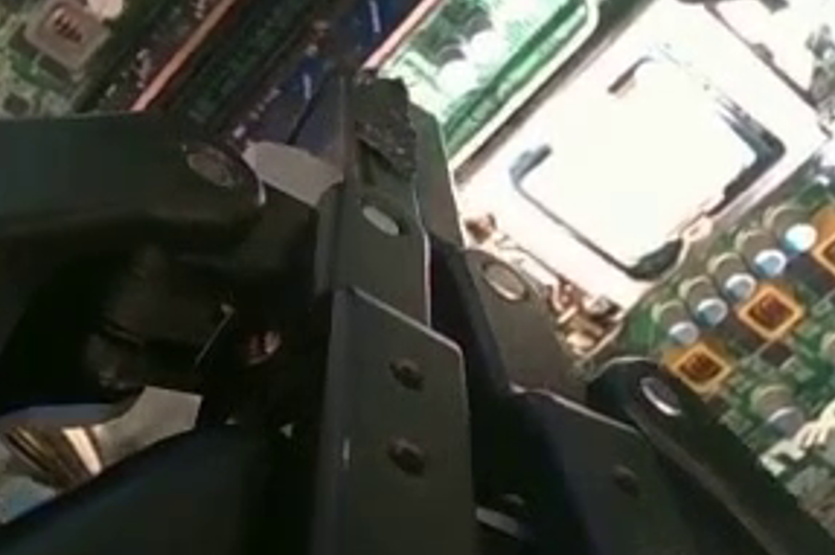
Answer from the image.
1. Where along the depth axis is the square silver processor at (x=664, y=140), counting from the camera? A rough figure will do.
8 inches
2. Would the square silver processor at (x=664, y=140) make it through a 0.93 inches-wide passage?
no
